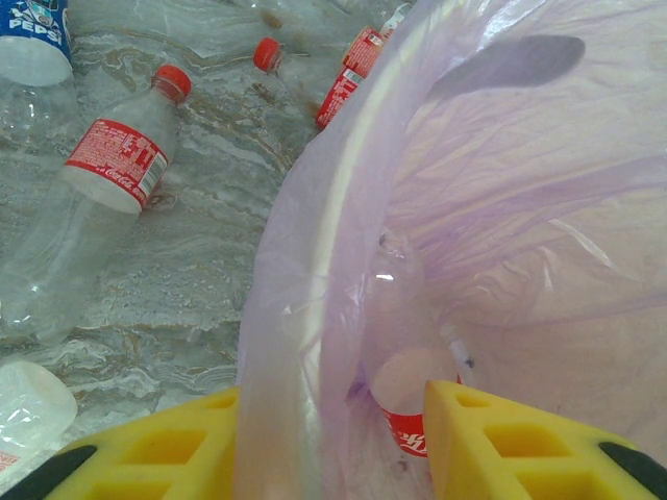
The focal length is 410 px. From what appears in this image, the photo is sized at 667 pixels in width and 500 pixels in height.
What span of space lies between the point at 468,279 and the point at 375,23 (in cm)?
35.9

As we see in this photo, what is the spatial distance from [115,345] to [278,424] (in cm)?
29.9

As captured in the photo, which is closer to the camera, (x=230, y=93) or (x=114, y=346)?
(x=114, y=346)

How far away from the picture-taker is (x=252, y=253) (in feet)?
1.21

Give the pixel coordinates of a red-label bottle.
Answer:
[417,411]

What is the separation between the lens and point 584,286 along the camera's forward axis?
0.27m

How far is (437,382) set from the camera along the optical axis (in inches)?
3.41

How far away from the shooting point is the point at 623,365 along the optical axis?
265 millimetres

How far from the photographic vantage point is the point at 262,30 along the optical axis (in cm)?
44.9

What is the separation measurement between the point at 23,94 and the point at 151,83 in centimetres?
10.7

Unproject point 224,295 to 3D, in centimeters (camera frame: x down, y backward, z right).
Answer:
(3.8, -34.9, -9.7)

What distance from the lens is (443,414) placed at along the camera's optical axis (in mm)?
76

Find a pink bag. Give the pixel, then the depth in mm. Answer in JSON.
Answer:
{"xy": [490, 208], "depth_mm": 256}

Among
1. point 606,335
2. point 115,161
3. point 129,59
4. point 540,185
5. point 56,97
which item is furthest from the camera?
point 129,59

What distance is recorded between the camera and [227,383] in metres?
0.33

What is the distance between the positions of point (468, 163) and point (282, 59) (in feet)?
1.01

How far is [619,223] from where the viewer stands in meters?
0.23

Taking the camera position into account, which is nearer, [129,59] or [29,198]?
[29,198]

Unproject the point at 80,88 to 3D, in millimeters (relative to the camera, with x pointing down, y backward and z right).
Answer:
(-148, -367, -234)
